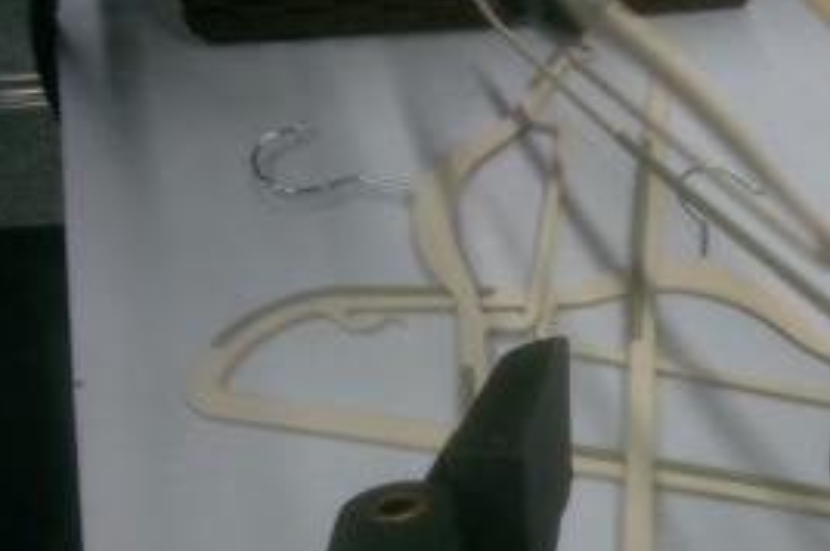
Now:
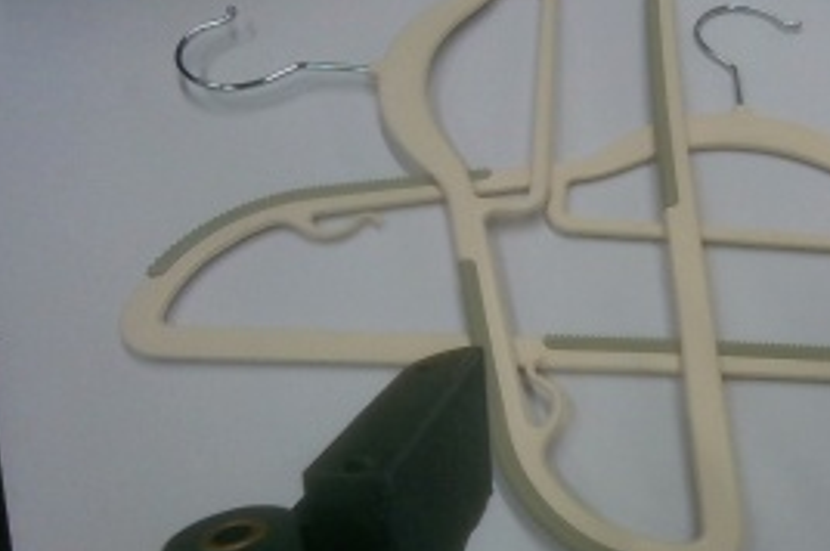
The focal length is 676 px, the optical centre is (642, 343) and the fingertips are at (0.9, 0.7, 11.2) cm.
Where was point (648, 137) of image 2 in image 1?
[625, 275]
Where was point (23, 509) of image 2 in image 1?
[99, 529]
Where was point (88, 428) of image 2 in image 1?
[153, 468]
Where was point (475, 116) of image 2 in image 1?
[488, 239]
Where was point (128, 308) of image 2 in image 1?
[193, 371]
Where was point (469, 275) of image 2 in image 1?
[468, 378]
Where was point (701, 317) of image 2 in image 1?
[646, 433]
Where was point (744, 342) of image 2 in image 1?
[676, 460]
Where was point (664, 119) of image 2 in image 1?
[641, 258]
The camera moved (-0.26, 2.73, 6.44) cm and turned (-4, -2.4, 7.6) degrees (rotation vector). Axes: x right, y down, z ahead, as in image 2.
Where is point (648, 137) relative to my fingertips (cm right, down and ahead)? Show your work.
Same point in image 1: (625, 275)
Lens distortion: small
Without the rotation = (625, 275) rotated by (4, 2.4, -7.6) degrees = (641, 228)
Parallax in y = 228 - 137 = 91 px
Pixels from centre = 228 - 343 = -115 px
Depth = (focal length · move down - pixels from centre · move ahead) / parallax = (676 · 2.73 - (-115) · 6.44) / 91 = (1845.48 - (-740.6)) / 91 = 2586.08 / 91 = 28.4 cm
Right of the camera = (x - centre x) · depth / focal length = (648 - 642) · 28.4 / 676 = 0.3 cm
Down from the camera = (y - centre y) · depth / focal length = (137 - 343) · 28.4 / 676 = -8.7 cm
Offset = (right, down, depth) - fingertips = (0.3, -8.7, 28.4) - (0.9, 0.7, 11.2) = (-0.6, -9.4, 17.2) cm
Between the fingers? no
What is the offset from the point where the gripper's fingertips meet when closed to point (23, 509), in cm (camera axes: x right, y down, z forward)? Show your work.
Same point in image 1: (99, 529)
Lens distortion: small
Without the rotation = (99, 529) rotated by (4, 2.4, -7.6) degrees = (178, 539)
Parallax in x = 178 - 23 = 155 px
Pixels from centre = 178 - 642 = -464 px
Depth = (focal length · move right - pixels from centre · move ahead) / parallax = (676 · (-0.26) - (-464) · 6.44) / 155 = (-175.76 - (-2988.16)) / 155 = 2812.4 / 155 = 18.1 cm
Right of the camera ≈ -16.8 cm
Down from the camera ≈ 4.5 cm
Offset = (right, down, depth) - fingertips = (-16.8, 4.5, 18.1) - (0.9, 0.7, 11.2) = (-17.7, 3.8, 6.9) cm
Between the fingers? no
